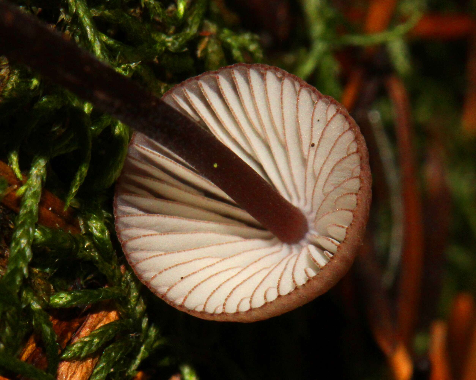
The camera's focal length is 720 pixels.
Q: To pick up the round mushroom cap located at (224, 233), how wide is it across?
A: approximately 13 millimeters
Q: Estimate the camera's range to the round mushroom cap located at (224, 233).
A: approximately 39 millimeters
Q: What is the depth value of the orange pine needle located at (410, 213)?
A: approximately 50 millimeters
